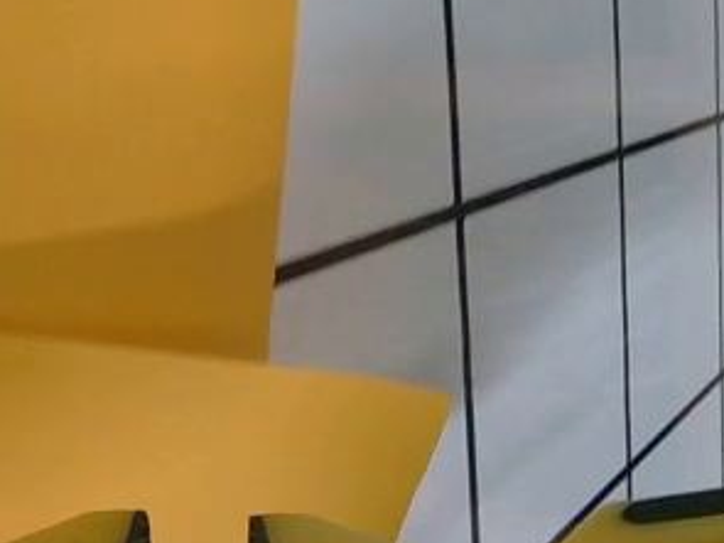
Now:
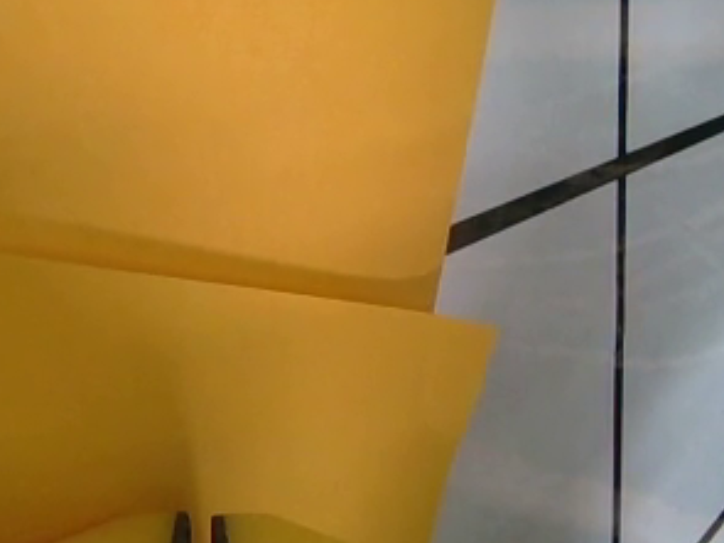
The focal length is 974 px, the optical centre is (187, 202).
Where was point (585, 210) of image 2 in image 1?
[422, 246]
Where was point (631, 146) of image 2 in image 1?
[467, 194]
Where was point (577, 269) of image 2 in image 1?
[421, 288]
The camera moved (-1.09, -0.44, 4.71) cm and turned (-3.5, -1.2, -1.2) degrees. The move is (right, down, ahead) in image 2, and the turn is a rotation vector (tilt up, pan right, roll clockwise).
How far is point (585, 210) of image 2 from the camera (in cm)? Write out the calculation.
Same point in image 1: (422, 246)
Lens distortion: small
Corrected for the turn = (422, 246) rotated by (3.5, 1.2, 1.2) degrees = (443, 192)
Disparity in x = 443 - 585 = -142 px
Pixels from centre = 443 - 187 = 256 px
Depth = (focal length × move right - pixels from centre × move ahead) / disparity = (974 × (-1.09) - 256 × 4.71) / (-142) = (-1061.66 - 1205.76) / (-142) = -2267.42 / (-142) = 16.0 cm
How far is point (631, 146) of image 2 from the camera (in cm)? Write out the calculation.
Same point in image 1: (467, 194)
Lens distortion: small
Corrected for the turn = (467, 194) rotated by (3.5, 1.2, 1.2) degrees = (491, 140)
Disparity in x = 491 - 631 = -140 px
Pixels from centre = 491 - 187 = 304 px
Depth = (focal length × move right - pixels from centre × move ahead) / disparity = (974 × (-1.09) - 304 × 4.71) / (-140) = (-1061.66 - 1431.84) / (-140) = -2493.5 / (-140) = 17.8 cm
